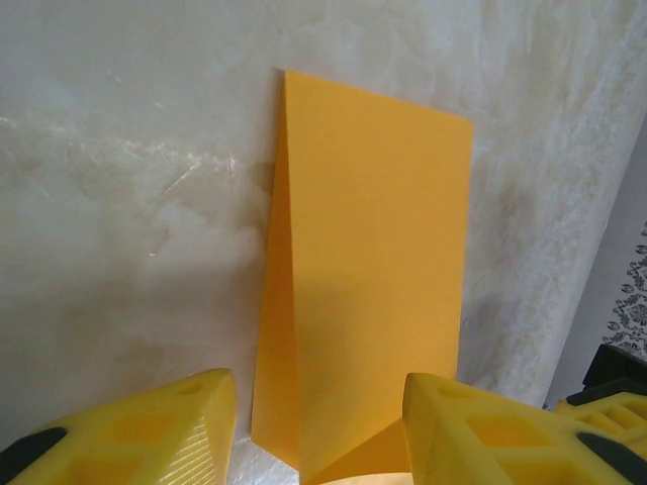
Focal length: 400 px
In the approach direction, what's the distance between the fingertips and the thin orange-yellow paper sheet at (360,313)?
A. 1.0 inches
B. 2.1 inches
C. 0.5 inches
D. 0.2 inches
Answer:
A. 1.0 inches
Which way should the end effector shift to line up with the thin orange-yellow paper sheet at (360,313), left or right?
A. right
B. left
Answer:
A. right
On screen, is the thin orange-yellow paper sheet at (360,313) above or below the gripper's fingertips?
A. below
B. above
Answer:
B. above
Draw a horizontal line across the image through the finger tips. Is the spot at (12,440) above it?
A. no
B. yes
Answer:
A. no
